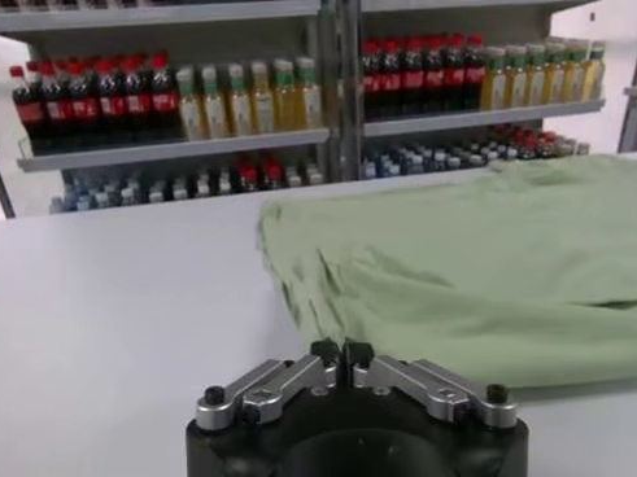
- can see the shirt: Yep
- point column 507, row 364 → point column 186, row 29 length (centimetres): 154.7
